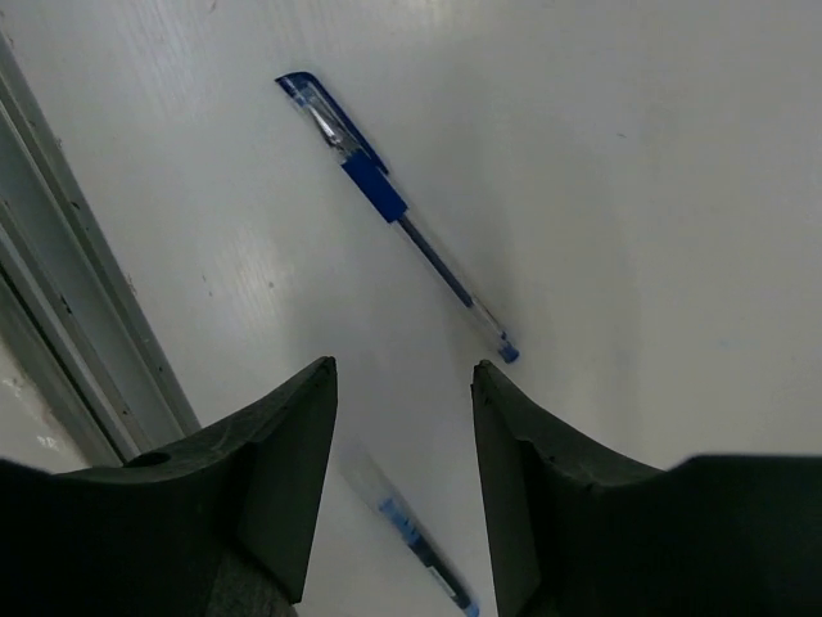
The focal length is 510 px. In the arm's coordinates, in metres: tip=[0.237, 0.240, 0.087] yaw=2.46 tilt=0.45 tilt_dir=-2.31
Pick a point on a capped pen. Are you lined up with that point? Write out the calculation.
Capped pen: pixel (398, 219)
Where the gripper would land: (405, 279)
Gap right in the image ≈ -0.003 m
Gap up in the image ≈ 0.027 m
Image right, in the arm's axes = (cos(yaw), sin(yaw)) = (cos(2.46), sin(2.46)) = (-0.777, 0.630)
Image up, in the arm's axes = (-sin(yaw), cos(yaw)) = (-0.630, -0.777)
Move = gap right · image right + gap up · image up = -0.003 · (-0.777, 0.630) + 0.027 · (-0.630, -0.777) = (-0.015, -0.023) m
Target = tip + move = (0.237, 0.240) + (-0.015, -0.023) = (0.222, 0.217) m
Distance to move = √((-0.015)² + (-0.023)²) = 0.027 m
Lined up (within 0.02 m)? 0.027 ≥ 0.02, so no
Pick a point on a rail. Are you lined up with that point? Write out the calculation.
Rail: pixel (52, 296)
Where the gripper would land: (405, 279)
Gap right in the image ≈ -0.156 m
Gap up in the image ≈ -0.008 m
Image right, in the arm's axes = (cos(yaw), sin(yaw)) = (cos(2.46), sin(2.46)) = (-0.777, 0.630)
Image up, in the arm's axes = (-sin(yaw), cos(yaw)) = (-0.630, -0.777)
Move = gap right · image right + gap up · image up = -0.156 · (-0.777, 0.630) + (-0.008) · (-0.630, -0.777) = (0.126, -0.092) m
Target = tip + move = (0.237, 0.240) + (0.126, -0.092) = (0.363, 0.148) m
Distance to move = √(0.126² + (-0.092)²) = 0.156 m
Lined up (within 0.02 m)? 0.156 ≥ 0.02, so no
